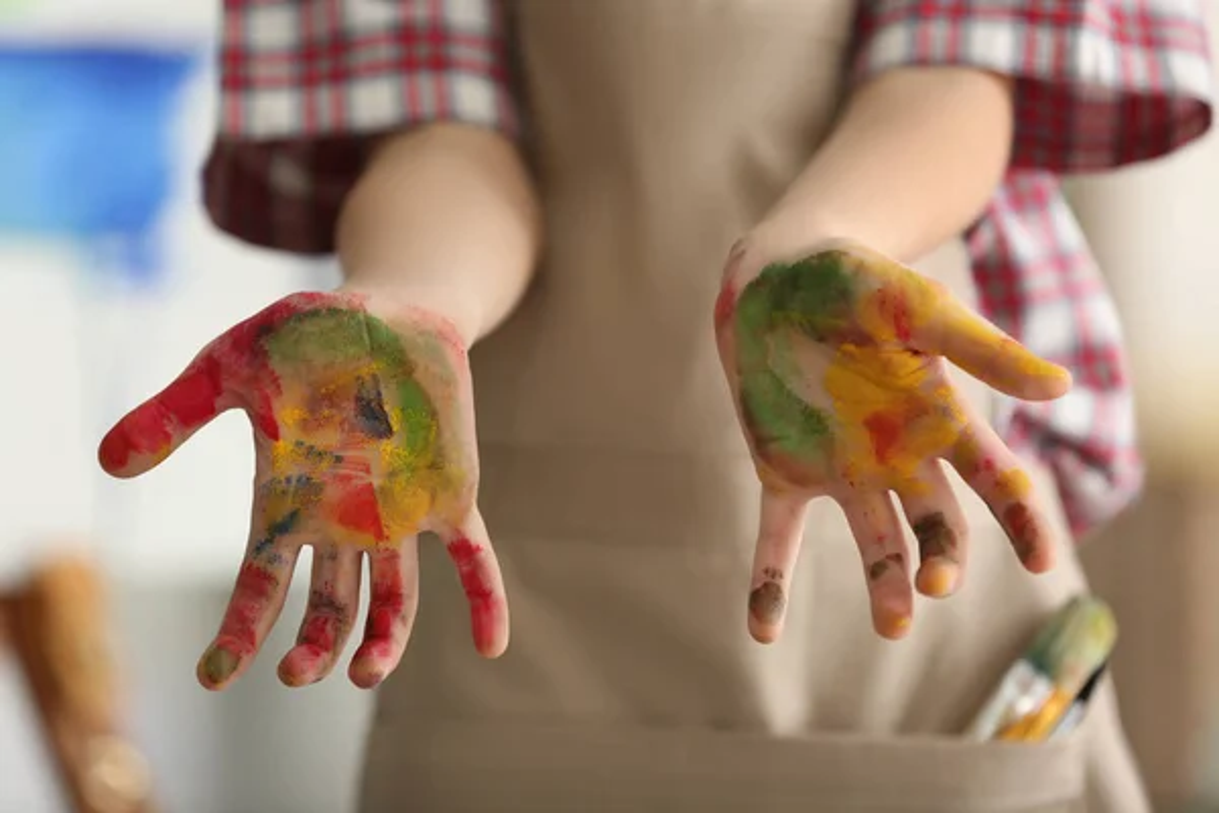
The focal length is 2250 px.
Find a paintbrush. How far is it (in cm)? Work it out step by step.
Location: (1049, 673)
Edges: (994, 738), (1108, 606)
Apparent size = sqrt((1108 - 994)^2 + (738 - 606)^2) = 174 px
Actual size: about 6.5 cm
Depth = focal length * actual size / apparent size = 2250 * 6.5 / 174 = 84.1 cm
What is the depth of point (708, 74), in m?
0.842
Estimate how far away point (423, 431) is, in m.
0.639
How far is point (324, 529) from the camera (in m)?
0.632
